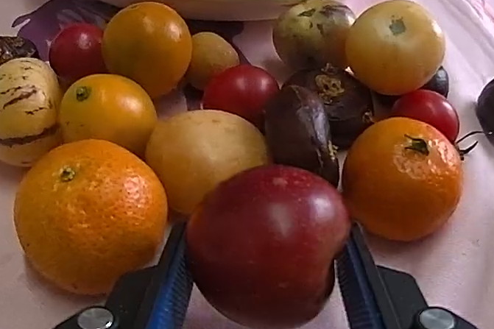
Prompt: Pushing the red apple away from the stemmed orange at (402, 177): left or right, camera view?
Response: left

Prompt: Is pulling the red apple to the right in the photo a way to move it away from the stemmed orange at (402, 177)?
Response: no

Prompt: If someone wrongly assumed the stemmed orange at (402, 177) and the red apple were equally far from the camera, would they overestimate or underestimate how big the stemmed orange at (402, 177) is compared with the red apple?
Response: underestimate

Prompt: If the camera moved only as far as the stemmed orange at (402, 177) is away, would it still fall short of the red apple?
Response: no

